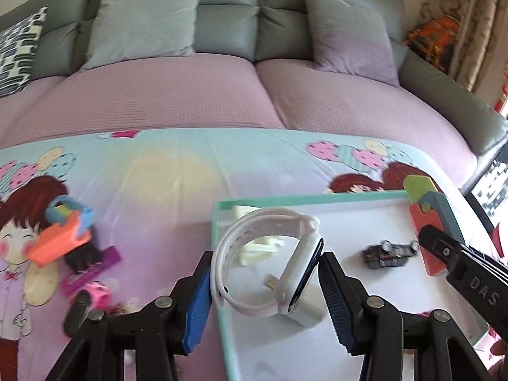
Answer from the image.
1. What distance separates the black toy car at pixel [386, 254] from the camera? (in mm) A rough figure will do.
about 216 millimetres
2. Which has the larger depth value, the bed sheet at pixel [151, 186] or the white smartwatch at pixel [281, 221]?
the bed sheet
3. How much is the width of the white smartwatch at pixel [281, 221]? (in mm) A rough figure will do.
about 46 millimetres
